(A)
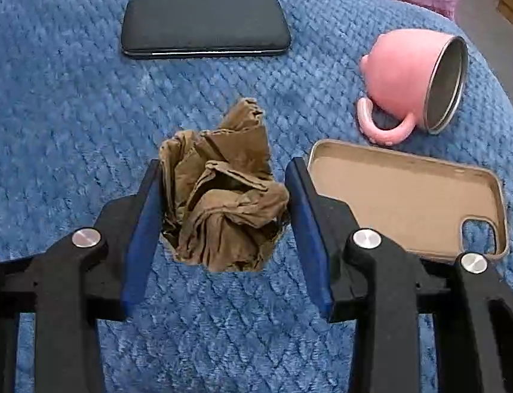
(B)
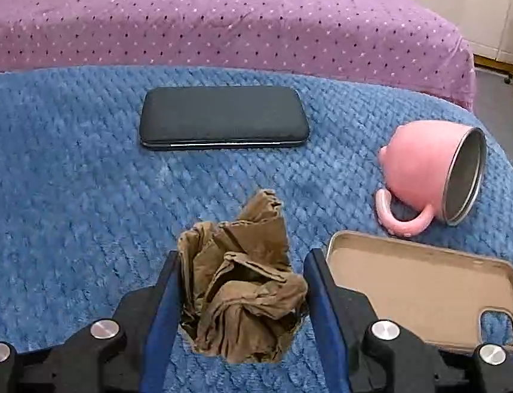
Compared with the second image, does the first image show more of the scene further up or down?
Down
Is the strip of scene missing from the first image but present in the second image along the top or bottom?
Top
